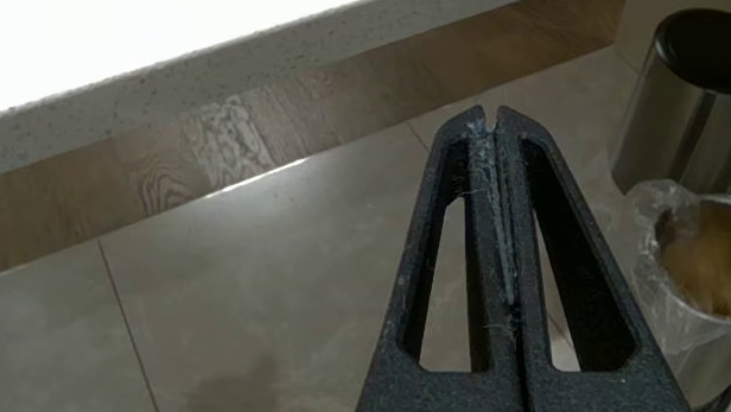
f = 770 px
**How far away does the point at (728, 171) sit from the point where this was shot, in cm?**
about 125.8cm

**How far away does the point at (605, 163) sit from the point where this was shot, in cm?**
about 140.5cm

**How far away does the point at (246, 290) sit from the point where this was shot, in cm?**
about 125.1cm

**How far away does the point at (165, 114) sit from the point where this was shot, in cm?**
about 39.8cm

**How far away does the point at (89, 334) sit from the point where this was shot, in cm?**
about 120.7cm

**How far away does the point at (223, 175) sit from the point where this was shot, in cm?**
about 140.6cm

